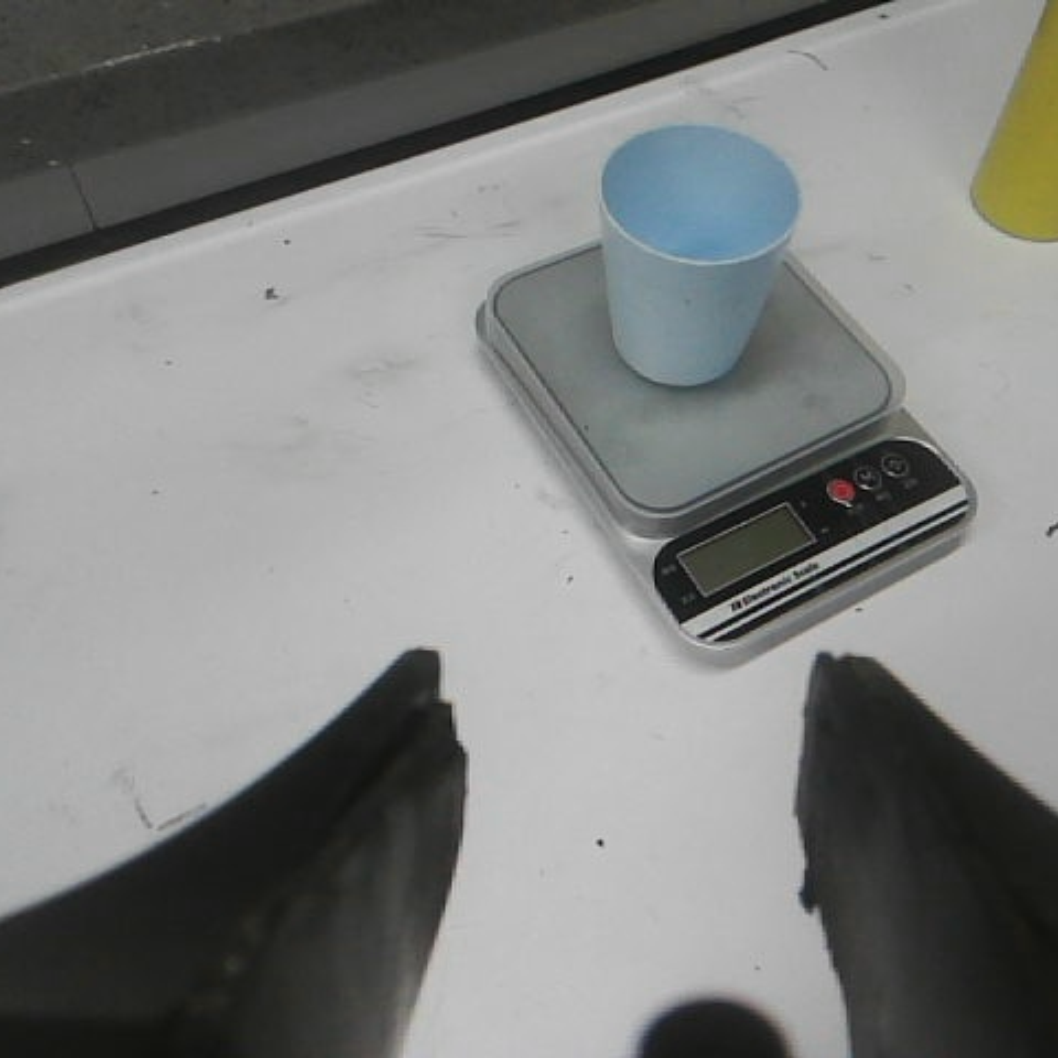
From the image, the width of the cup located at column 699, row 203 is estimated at 64 mm.
